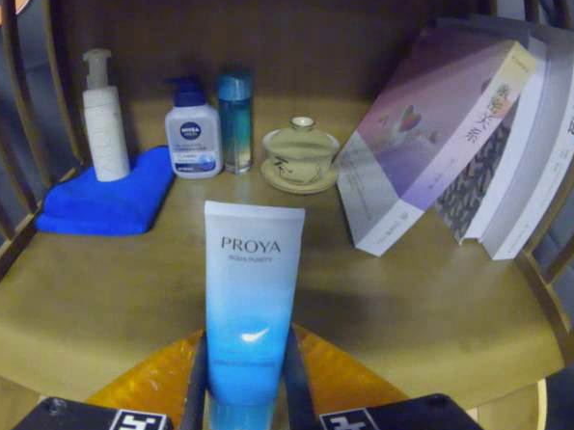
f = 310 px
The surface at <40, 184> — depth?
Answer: 11 inches.
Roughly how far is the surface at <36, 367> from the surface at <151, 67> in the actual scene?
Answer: 14 inches.
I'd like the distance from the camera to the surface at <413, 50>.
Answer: 11 inches.
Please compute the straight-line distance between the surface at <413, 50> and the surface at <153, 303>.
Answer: 15 inches.
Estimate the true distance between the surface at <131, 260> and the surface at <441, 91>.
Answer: 12 inches.
